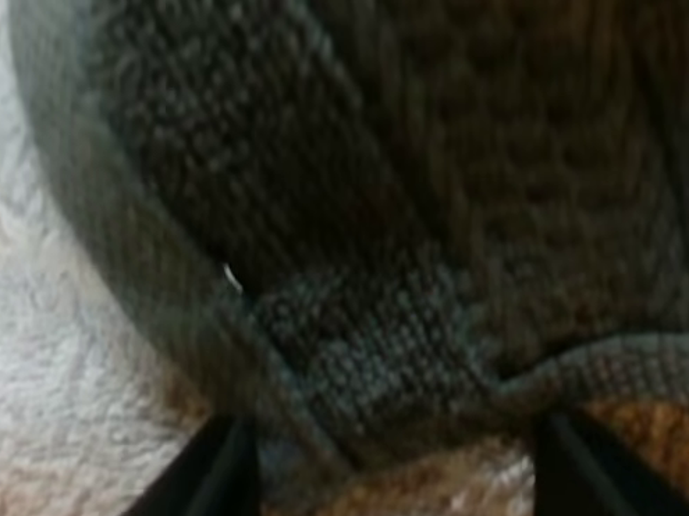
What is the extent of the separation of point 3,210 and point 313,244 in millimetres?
50

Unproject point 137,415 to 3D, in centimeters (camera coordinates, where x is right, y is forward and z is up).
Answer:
(-3.0, 12.3, -2.3)

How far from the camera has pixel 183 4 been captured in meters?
0.082

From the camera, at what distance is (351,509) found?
12.3 centimetres

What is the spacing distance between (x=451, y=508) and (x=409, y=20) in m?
0.073

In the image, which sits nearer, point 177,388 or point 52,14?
point 52,14

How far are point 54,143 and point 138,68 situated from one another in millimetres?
17

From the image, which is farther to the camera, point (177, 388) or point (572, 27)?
point (177, 388)

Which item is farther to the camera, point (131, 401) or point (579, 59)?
point (131, 401)

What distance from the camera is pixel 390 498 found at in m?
0.122

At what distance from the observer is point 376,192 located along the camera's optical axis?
0.089 m

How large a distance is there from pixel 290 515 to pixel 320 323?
1.54 inches

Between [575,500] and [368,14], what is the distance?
59 mm

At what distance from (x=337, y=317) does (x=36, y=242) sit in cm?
4.8

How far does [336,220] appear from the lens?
9.2cm

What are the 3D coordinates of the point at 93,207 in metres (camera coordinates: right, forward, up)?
(-0.029, 0.097, 0.006)

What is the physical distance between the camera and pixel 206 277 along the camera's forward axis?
0.316 ft

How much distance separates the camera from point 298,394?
102 mm

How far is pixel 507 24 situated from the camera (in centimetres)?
7.9

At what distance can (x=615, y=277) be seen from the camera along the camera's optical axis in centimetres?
9.2

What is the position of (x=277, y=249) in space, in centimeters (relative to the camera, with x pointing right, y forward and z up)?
(-0.7, 9.4, 0.1)
